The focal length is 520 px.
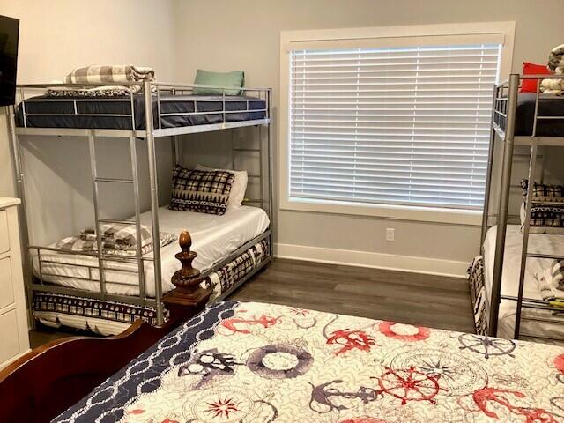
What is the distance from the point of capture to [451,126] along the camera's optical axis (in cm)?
412

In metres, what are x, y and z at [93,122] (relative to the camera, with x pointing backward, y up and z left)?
(-2.85, 0.49, 1.03)

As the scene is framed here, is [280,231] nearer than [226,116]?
No

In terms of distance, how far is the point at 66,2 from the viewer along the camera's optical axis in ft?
11.2

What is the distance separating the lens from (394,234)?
14.5 feet

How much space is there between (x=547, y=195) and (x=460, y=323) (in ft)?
3.77

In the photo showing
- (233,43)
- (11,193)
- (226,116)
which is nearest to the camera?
(11,193)

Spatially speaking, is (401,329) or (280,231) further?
(280,231)

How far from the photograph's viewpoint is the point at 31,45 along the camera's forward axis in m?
3.19

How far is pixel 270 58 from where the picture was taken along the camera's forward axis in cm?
448

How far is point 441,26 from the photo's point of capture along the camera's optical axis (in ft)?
13.0

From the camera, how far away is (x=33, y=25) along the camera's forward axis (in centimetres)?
317

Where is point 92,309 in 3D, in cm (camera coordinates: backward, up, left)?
(-317, -60, 116)

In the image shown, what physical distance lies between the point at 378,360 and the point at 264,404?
400mm

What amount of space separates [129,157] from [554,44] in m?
3.30

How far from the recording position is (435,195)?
14.0 feet

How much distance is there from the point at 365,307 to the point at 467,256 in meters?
1.14

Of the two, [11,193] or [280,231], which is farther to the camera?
[280,231]

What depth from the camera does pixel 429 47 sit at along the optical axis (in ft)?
13.3

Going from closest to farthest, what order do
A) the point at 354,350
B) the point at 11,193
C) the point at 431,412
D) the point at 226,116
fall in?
1. the point at 431,412
2. the point at 354,350
3. the point at 11,193
4. the point at 226,116

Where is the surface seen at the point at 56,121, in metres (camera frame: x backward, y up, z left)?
(-2.94, 0.51, 1.28)

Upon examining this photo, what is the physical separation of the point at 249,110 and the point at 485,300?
2231mm

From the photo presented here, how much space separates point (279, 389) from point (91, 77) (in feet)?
7.53
